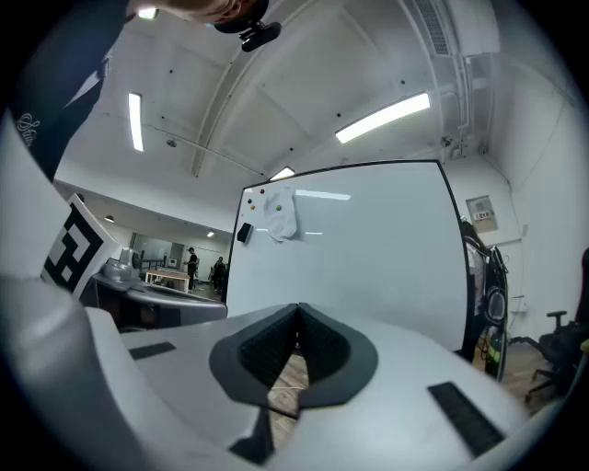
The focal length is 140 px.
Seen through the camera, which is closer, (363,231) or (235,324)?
(235,324)

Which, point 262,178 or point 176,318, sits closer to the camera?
point 176,318

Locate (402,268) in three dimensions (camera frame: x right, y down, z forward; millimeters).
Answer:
(415, 128, 455)

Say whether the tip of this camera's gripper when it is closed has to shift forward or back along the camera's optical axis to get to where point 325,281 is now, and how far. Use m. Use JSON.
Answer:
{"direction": "forward", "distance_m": 0.456}

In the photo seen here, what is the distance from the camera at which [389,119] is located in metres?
1.148

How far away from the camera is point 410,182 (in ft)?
1.697

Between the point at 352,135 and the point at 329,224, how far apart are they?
5.321 ft

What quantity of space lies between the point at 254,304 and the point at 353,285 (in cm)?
49.4

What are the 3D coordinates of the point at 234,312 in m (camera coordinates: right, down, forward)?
(-0.349, 0.438, 0.696)

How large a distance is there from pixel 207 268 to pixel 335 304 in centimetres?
511.3

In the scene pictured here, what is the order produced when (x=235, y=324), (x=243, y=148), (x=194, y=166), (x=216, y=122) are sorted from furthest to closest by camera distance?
(x=194, y=166) > (x=243, y=148) > (x=216, y=122) > (x=235, y=324)

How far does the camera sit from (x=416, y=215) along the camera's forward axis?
0.478 meters

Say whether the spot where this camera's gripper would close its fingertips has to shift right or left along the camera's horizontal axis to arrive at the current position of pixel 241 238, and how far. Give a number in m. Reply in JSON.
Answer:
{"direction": "left", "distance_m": 0.303}

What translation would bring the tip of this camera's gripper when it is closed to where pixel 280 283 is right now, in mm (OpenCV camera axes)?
(-66, 177, 531)

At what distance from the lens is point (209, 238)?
455.3cm

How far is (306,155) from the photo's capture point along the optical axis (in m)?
2.650

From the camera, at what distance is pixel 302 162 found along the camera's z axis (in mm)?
2755

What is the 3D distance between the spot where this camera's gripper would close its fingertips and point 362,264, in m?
0.503

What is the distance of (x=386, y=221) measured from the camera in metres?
0.527

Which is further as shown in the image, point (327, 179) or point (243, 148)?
point (243, 148)

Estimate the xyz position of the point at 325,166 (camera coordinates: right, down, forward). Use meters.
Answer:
(0.582, -1.360, 2.532)

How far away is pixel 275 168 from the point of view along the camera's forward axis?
3125 mm

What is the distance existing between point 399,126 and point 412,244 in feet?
7.424

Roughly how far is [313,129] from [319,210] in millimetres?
2262

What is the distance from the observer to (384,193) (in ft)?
1.832

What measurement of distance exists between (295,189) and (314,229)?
26.9 cm

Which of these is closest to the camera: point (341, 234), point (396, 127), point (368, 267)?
point (368, 267)
